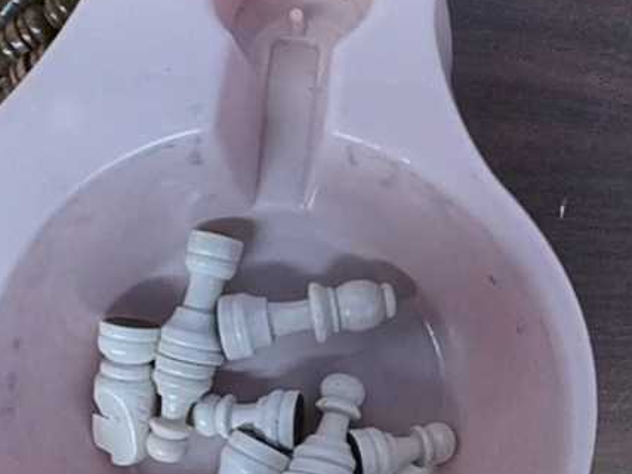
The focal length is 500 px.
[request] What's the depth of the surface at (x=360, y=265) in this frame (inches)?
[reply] ~4.8in
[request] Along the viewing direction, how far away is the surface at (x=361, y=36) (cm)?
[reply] ~9.1cm
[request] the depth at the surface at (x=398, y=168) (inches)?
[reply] ~3.6in
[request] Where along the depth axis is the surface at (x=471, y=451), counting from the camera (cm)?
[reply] ~11.0cm
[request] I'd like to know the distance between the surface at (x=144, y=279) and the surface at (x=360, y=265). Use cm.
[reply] ~5.4cm
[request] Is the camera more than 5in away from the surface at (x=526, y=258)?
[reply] no
